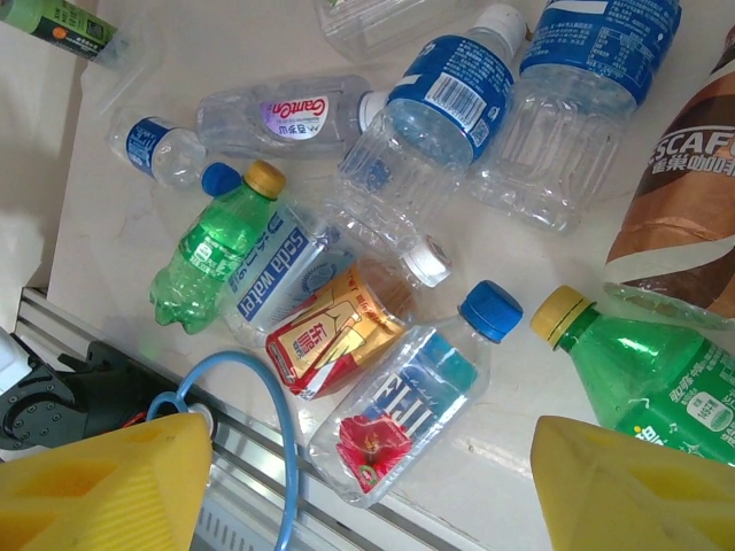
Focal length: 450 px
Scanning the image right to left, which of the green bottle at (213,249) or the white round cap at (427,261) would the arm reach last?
the green bottle
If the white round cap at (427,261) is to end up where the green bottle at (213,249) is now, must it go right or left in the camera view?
left
